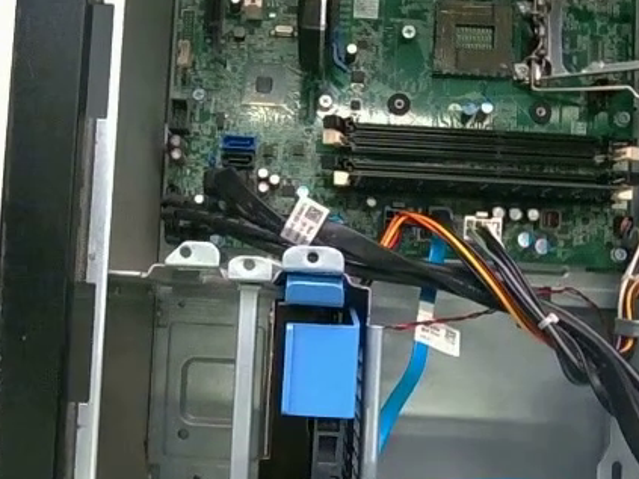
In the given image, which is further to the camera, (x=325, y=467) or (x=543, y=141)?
(x=543, y=141)

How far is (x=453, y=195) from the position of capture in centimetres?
31.0

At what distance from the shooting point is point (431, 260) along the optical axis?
27.7 centimetres

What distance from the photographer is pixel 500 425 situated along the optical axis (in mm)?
323

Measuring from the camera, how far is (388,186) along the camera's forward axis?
0.997 ft

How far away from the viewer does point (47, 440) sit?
0.482 ft

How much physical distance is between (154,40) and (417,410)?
231mm

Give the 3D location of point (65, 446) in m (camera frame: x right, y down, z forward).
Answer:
(-0.066, 0.054, 0.150)

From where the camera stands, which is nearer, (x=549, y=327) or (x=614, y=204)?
(x=549, y=327)

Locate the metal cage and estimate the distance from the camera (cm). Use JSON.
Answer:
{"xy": [200, 408], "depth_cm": 31.4}

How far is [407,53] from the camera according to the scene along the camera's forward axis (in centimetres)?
32.4

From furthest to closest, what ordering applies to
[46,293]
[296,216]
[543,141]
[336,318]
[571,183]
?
[543,141] > [571,183] > [296,216] > [336,318] > [46,293]

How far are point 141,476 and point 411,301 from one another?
15.8 centimetres

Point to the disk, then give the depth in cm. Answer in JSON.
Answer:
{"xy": [317, 363], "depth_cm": 16.7}

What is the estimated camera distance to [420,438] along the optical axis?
0.321 metres

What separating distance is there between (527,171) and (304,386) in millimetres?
196

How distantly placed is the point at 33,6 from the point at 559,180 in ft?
0.819

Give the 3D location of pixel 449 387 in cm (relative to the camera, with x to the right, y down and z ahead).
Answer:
(7.1, 8.1, 32.5)

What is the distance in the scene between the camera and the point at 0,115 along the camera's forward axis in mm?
334
